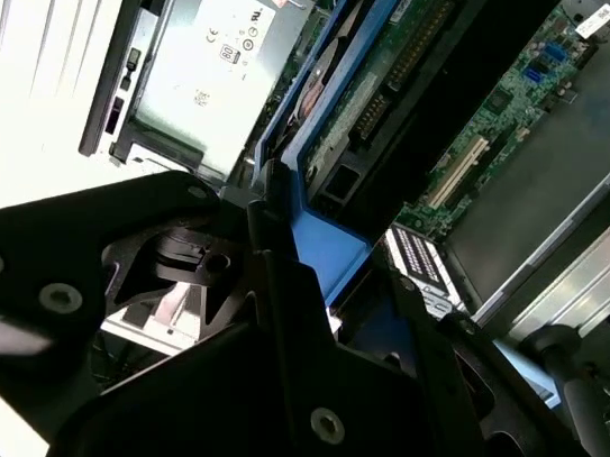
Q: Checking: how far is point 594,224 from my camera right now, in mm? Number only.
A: 330
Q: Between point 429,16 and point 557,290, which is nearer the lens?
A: point 429,16
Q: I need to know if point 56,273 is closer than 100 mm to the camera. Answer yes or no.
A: Yes
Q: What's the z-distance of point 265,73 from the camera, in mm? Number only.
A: 290
